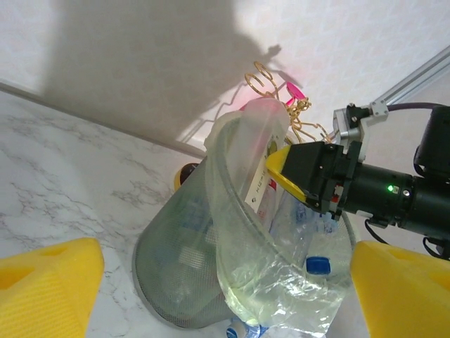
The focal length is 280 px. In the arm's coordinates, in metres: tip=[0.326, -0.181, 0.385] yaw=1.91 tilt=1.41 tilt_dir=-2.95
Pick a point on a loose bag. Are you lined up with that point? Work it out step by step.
Loose bag: at (281, 299)
Spot straight below the gripper: below the picture
Gap right in the picture: about 0.171 m
Gap up in the picture: about 0.066 m
Picture right, in the arm's axes = (cos(yaw), sin(yaw)) = (cos(1.91), sin(1.91)) = (-0.333, 0.943)
Picture up, in the arm's axes = (-sin(yaw), cos(yaw)) = (-0.943, -0.333)
Move = gap right * picture right + gap up * picture up = 0.171 * (-0.333, 0.943) + 0.066 * (-0.943, -0.333) = (-0.119, 0.139) m
Target = tip + move = (0.326, -0.181) + (-0.119, 0.139) = (0.207, -0.042) m
Length of the move = sqrt((-0.119)^2 + 0.139^2) = 0.183 m
Lined up (within 0.02 m)? 0.183 >= 0.02, so no
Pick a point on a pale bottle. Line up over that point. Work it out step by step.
Pale bottle: at (257, 184)
Spot straight below the gripper: below the picture
Gap right in the picture: about 0.126 m
Gap up in the picture: about 0.183 m
Picture right, in the arm's axes = (cos(yaw), sin(yaw)) = (cos(1.91), sin(1.91)) = (-0.333, 0.943)
Picture up, in the arm's axes = (-sin(yaw), cos(yaw)) = (-0.943, -0.333)
Move = gap right * picture right + gap up * picture up = 0.126 * (-0.333, 0.943) + 0.183 * (-0.943, -0.333) = (-0.215, 0.058) m
Target = tip + move = (0.326, -0.181) + (-0.215, 0.058) = (0.111, -0.123) m
Length of the move = sqrt((-0.215)^2 + 0.058^2) = 0.223 m
Lined up to begin with (within 0.02 m)? 0.223 >= 0.02, so no
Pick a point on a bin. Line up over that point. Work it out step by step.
Bin: at (169, 282)
Spot straight below the gripper: below the picture
Gap right in the picture: about 0.130 m
Gap up in the picture: about 0.130 m
Picture right, in the arm's axes = (cos(yaw), sin(yaw)) = (cos(1.91), sin(1.91)) = (-0.333, 0.943)
Picture up, in the arm's axes = (-sin(yaw), cos(yaw)) = (-0.943, -0.333)
Move = gap right * picture right + gap up * picture up = 0.130 * (-0.333, 0.943) + 0.130 * (-0.943, -0.333) = (-0.166, 0.079) m
Target = tip + move = (0.326, -0.181) + (-0.166, 0.079) = (0.160, -0.102) m
Length of the move = sqrt((-0.166)^2 + 0.079^2) = 0.184 m
Lined up to begin with (within 0.02 m)? 0.184 >= 0.02, so no
